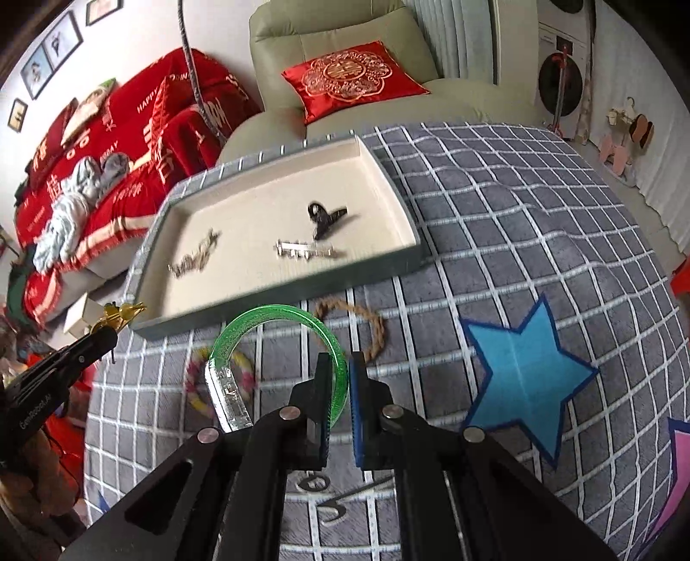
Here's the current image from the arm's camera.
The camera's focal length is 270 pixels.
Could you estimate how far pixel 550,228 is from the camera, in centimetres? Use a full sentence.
In this image, the depth of pixel 550,228 is roughly 20.0 centimetres.

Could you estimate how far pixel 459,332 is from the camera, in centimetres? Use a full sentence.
In this image, the depth of pixel 459,332 is roughly 17.8 centimetres.

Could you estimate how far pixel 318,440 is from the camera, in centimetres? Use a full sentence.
In this image, the depth of pixel 318,440 is roughly 6.6 centimetres.

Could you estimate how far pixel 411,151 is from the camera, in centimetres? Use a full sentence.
In this image, the depth of pixel 411,151 is roughly 30.9 centimetres.

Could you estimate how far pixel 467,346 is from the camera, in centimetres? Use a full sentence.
In this image, the depth of pixel 467,346 is roughly 17.1 centimetres.

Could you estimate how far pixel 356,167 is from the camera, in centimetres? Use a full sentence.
In this image, the depth of pixel 356,167 is roughly 30.8 centimetres.

